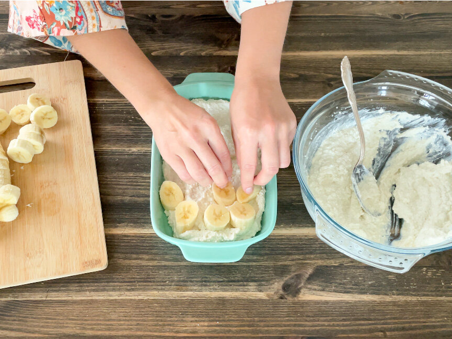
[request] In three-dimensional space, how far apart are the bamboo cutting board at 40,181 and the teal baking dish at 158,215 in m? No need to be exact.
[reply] approximately 0.18 m
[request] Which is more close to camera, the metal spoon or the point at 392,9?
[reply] the metal spoon
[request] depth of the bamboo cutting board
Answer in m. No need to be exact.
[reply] approximately 0.70 m
